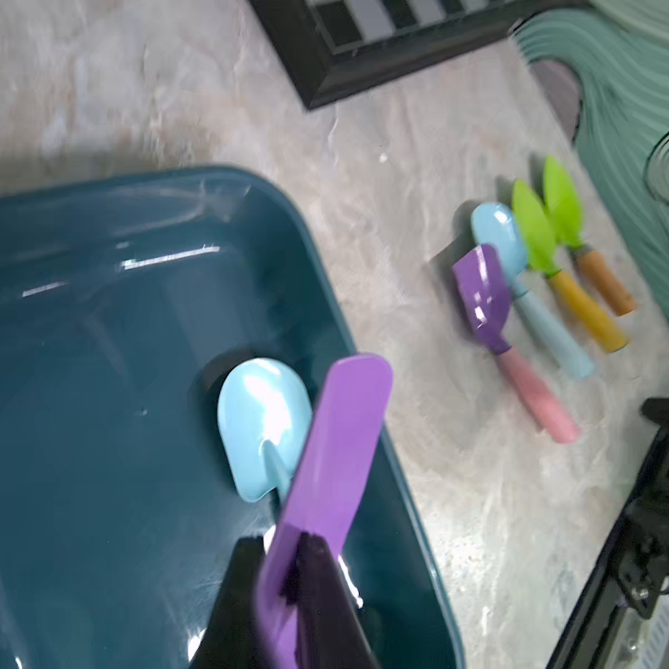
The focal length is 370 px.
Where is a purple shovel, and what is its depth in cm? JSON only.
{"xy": [480, 277], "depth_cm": 35.7}
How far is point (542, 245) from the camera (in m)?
0.418
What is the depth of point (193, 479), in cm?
24.2
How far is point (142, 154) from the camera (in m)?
0.265
